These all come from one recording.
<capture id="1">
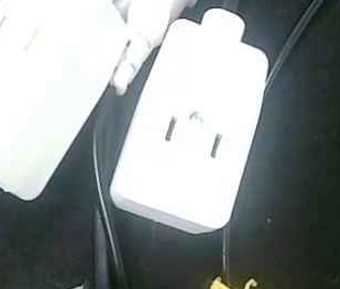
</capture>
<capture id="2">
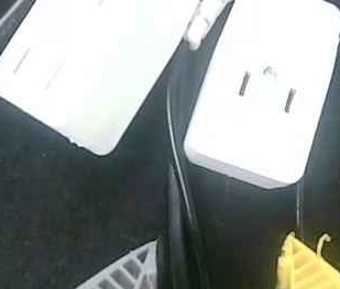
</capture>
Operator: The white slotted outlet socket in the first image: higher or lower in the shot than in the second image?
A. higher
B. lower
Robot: B. lower
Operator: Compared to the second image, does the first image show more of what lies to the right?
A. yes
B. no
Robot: A. yes
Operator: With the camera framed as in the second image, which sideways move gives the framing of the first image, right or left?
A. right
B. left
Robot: A. right
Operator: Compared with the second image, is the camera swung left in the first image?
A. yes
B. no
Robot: B. no
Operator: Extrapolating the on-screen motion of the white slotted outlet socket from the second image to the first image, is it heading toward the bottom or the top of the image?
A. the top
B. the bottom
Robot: B. the bottom
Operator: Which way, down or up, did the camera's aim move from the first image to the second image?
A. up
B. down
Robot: B. down
